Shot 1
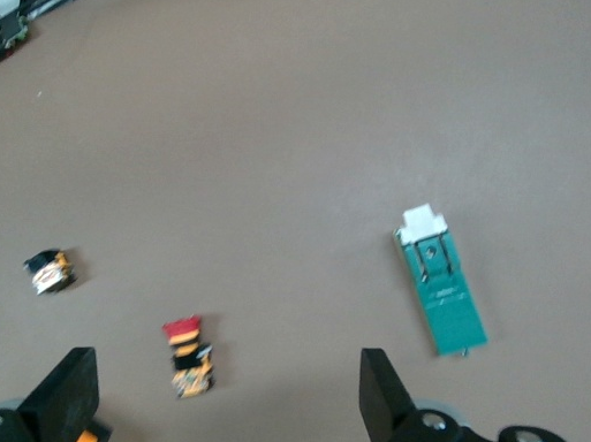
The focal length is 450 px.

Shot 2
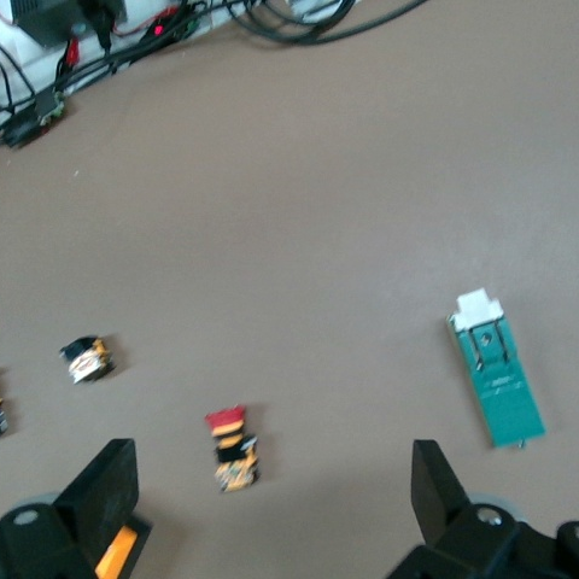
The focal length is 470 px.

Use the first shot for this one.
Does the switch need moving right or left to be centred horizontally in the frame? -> left
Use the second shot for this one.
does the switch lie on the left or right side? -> right
